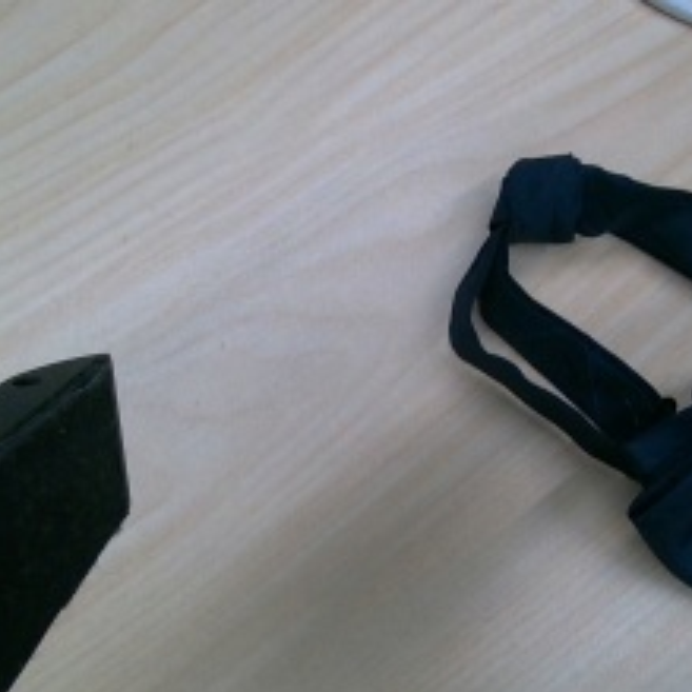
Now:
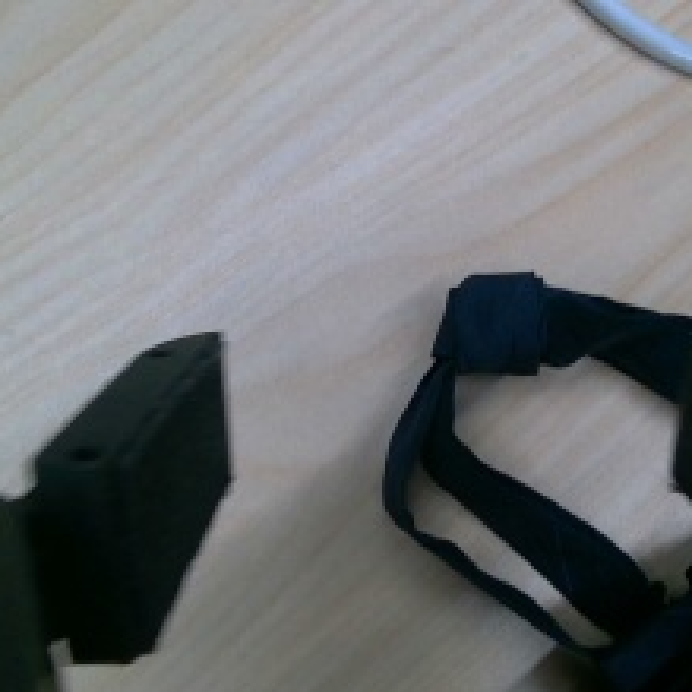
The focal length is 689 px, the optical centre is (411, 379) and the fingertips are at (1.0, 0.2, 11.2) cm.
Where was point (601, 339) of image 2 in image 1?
[625, 209]
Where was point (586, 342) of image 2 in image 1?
[612, 213]
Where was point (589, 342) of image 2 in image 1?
[615, 213]
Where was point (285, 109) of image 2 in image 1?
[372, 46]
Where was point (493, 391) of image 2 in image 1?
[537, 261]
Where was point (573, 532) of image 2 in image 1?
[603, 363]
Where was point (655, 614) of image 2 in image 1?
[668, 418]
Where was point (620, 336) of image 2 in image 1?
[640, 207]
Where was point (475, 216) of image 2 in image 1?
[523, 130]
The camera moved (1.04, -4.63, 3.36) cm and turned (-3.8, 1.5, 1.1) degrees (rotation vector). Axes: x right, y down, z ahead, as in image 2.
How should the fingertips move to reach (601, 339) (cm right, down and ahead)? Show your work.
In image 1: (625, 209)
Lens distortion: small
With the camera's turn undone = (625, 209) rotated by (3.8, -1.5, -1.1) degrees = (605, 157)
Disparity in y = 157 - 339 = -182 px
Pixels from centre = 157 - 379 = -222 px
Depth = (focal length * move down - pixels from centre * move ahead) / disparity = (689 * (-4.63) - (-222) * 3.36) / (-182) = (-3190.07 - (-745.92)) / (-182) = -2444.15 / (-182) = 13.4 cm
Right of the camera = (x - centre x) * depth / focal length = (601 - 411) * 13.4 / 689 = 3.7 cm
Down from the camera = (y - centre y) * depth / focal length = (339 - 379) * 13.4 / 689 = -0.8 cm
From the fingertips = (right, down, depth) - fingertips = (3.7, -0.8, 13.4) - (1.0, 0.2, 11.2) = (2.7, -1.0, 2.2) cm
Between the fingers? no
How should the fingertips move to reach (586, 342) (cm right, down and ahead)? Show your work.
In image 1: (612, 213)
Lens distortion: small
With the camera's turn undone = (612, 213) rotated by (3.8, -1.5, -1.1) degrees = (592, 161)
Disparity in y = 161 - 342 = -181 px
Pixels from centre = 161 - 379 = -218 px
Depth = (focal length * move down - pixels from centre * move ahead) / disparity = (689 * (-4.63) - (-218) * 3.36) / (-181) = (-3190.07 - (-732.48)) / (-181) = -2457.59 / (-181) = 13.6 cm
Right of the camera = (x - centre x) * depth / focal length = (586 - 411) * 13.6 / 689 = 3.5 cm
Down from the camera = (y - centre y) * depth / focal length = (342 - 379) * 13.6 / 689 = -0.7 cm
From the fingertips = (right, down, depth) - fingertips = (3.5, -0.7, 13.6) - (1.0, 0.2, 11.2) = (2.5, -0.9, 2.4) cm
Between the fingers? no
